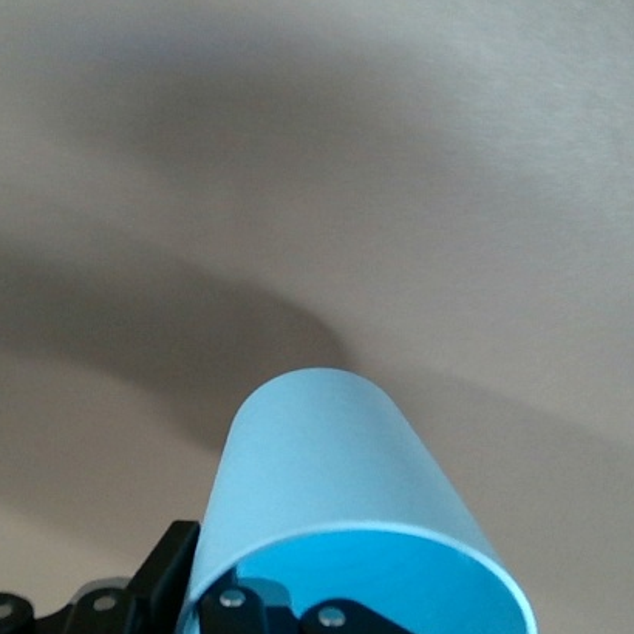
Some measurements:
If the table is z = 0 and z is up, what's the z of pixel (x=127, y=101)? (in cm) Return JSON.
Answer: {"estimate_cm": 0.0}
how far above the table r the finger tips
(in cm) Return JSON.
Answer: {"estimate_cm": 9.5}
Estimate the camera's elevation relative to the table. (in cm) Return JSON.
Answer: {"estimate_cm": 21.9}
